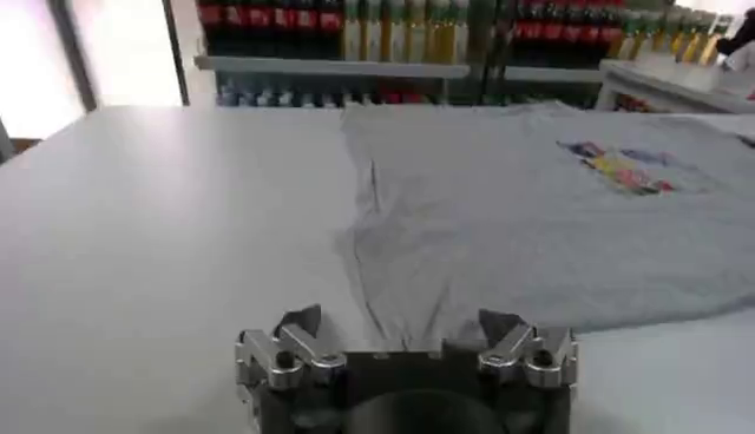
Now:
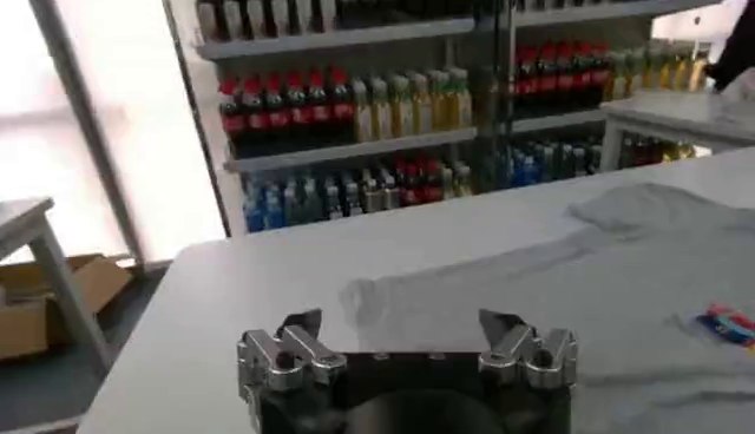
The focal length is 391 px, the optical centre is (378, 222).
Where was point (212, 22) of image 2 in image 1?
out of view
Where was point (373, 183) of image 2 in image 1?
[353, 104]
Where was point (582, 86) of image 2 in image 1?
[588, 40]
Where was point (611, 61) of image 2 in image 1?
[624, 20]
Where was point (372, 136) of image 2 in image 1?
[358, 55]
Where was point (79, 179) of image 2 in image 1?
[42, 56]
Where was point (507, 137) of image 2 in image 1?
[500, 83]
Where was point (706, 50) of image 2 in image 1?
[725, 24]
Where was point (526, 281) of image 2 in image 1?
[450, 182]
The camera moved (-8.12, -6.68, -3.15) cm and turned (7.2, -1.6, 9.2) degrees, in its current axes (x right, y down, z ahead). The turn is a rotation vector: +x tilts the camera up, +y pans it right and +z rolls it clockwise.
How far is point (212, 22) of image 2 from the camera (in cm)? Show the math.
Match in image 1: out of view, so can't triangulate
Depth ≈ 117.3 cm
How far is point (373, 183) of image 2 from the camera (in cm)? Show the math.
Match in image 1: (353, 104)
Lens distortion: small
With the camera's turn undone = (353, 104) rotated by (-7.2, 1.6, -9.2) degrees = (350, 160)
Disparity in x = 350 − 373 = -23 px
Pixels from centre = 350 − 378 = -28 px
Depth = (focal length × move right − pixels from centre × move ahead) / disparity = (391 × (-8.12) − (-28) × (-3.15)) / (-23) = (-3174.92 − 88.2) / (-23) = -3263.12 / (-23) = 141.9 cm
